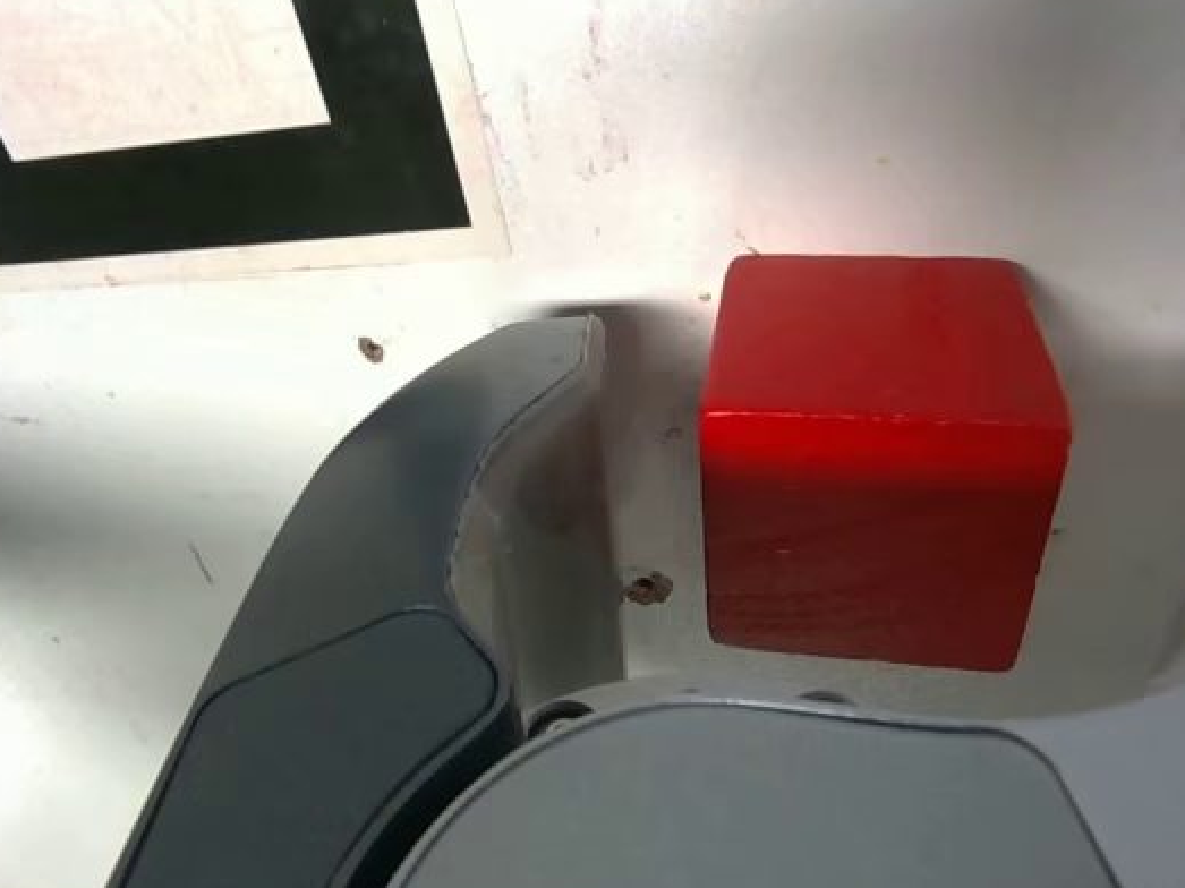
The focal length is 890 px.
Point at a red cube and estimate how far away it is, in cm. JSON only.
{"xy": [884, 454], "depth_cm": 10.0}
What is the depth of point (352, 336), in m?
0.16
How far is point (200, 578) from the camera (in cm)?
20.5
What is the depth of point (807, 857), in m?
0.05
